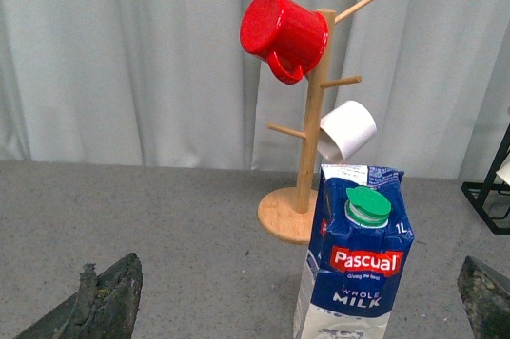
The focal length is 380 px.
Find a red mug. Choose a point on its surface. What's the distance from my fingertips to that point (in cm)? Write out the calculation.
Where the fingertips would meet: at (300, 268), depth ≈ 10.2 cm
Red mug: at (284, 33), depth ≈ 37.9 cm
Ahead = object depth - fingertip depth = 37.9 - 10.2 = 27.7 cm
Right of the fingertips ≈ 1.3 cm
Down from the fingertips ≈ -18.4 cm
Distance = √(ahead² + right² + down²) = √(27.7² + 1.3² + (-18.4)²) = 33.3 cm
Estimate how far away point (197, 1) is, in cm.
54.5
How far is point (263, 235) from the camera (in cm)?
55.0
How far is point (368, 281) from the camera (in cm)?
27.9
